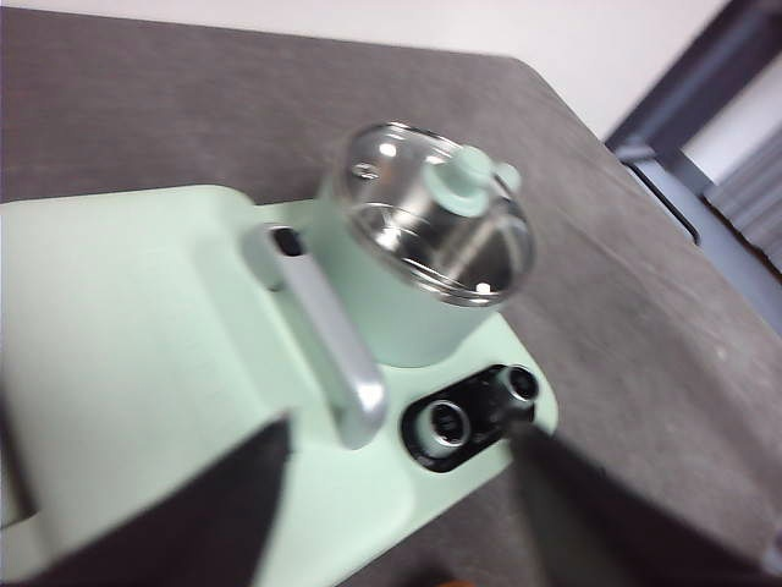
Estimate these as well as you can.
left or right for the lid near x=430, y=204
right
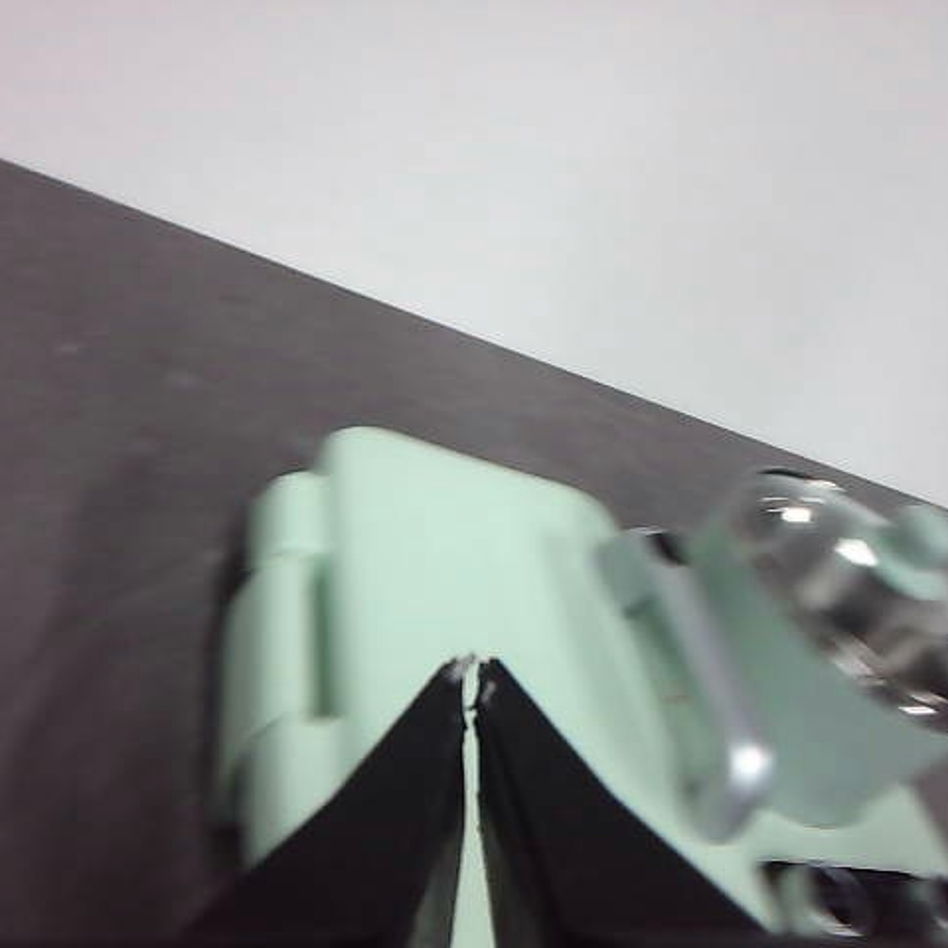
left or right for the lid near x=862, y=581
right
